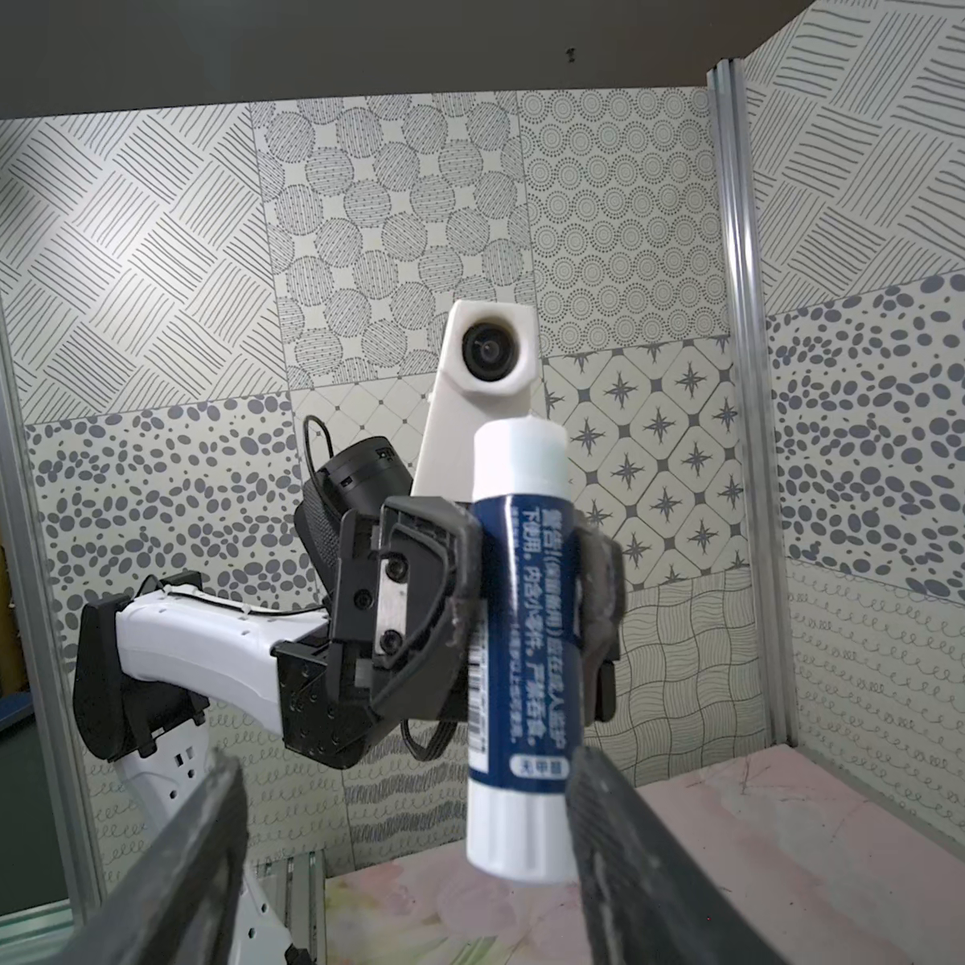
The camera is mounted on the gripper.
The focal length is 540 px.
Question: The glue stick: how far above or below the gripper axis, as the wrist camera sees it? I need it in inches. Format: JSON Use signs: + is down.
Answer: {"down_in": -0.2}

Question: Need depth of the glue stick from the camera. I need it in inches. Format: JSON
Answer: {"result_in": 4.3}

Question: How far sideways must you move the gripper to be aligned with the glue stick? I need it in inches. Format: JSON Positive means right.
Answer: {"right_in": 0.9}

